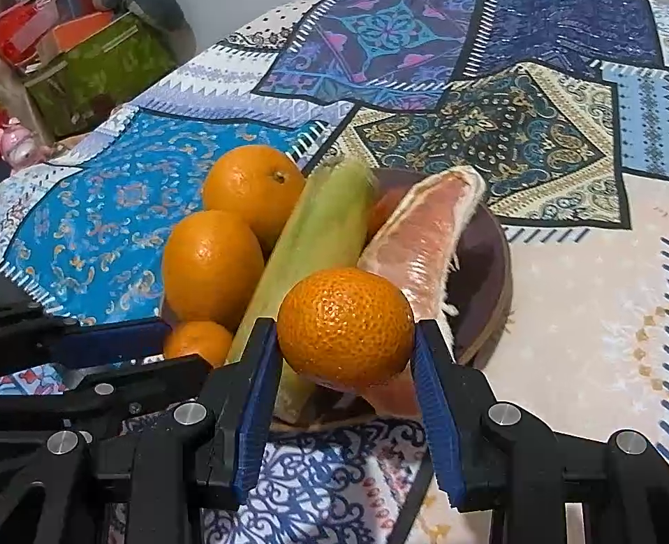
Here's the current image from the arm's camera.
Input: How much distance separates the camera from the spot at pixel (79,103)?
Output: Roughly 121.2 centimetres.
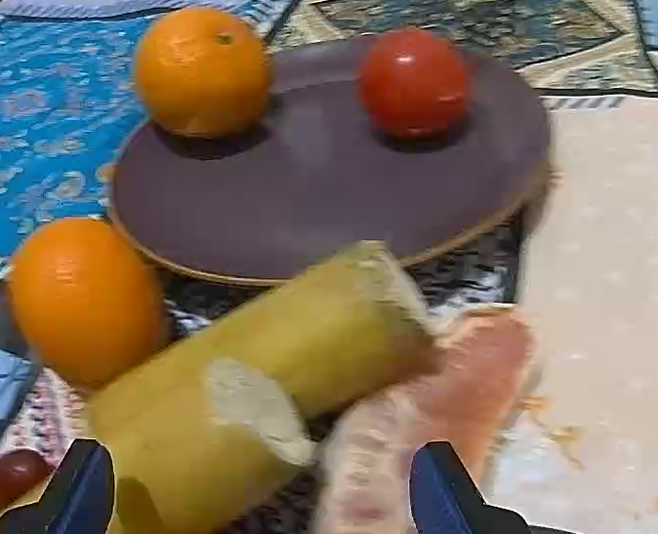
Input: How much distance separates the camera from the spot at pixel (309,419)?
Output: Roughly 16.4 centimetres.
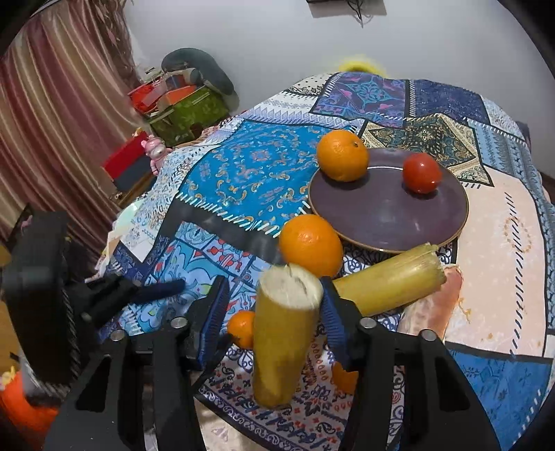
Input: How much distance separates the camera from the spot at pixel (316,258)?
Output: Roughly 16.2 centimetres.
